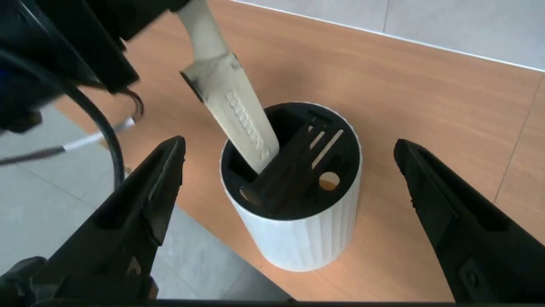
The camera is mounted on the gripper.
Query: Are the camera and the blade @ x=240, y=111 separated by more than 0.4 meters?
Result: no
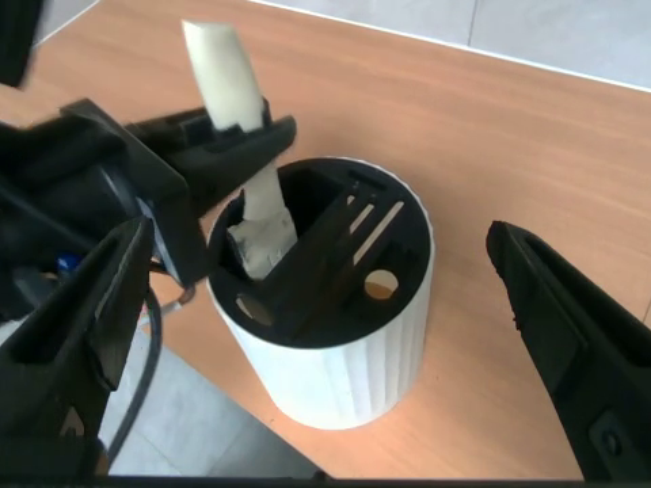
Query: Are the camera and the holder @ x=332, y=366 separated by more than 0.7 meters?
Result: no
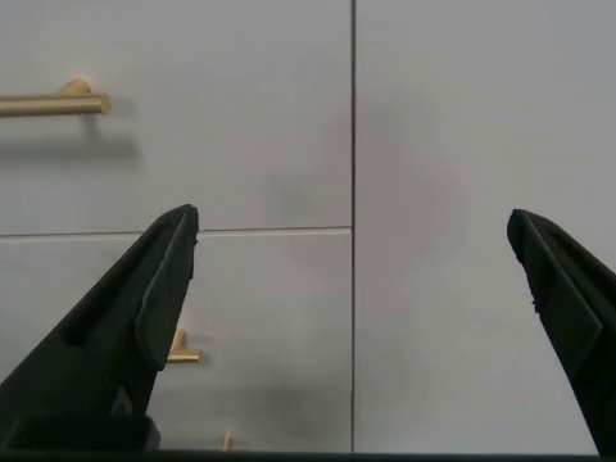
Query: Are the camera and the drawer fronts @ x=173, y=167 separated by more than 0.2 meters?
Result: yes
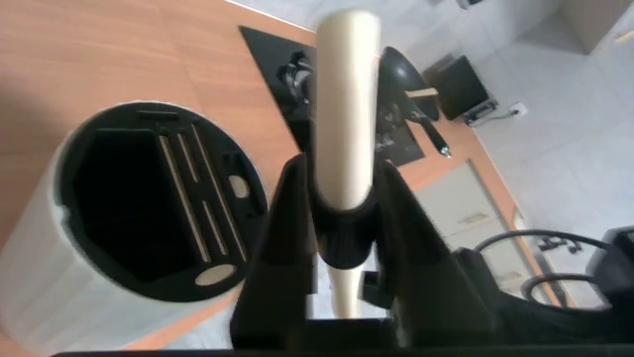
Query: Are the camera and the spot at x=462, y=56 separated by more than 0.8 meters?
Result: yes
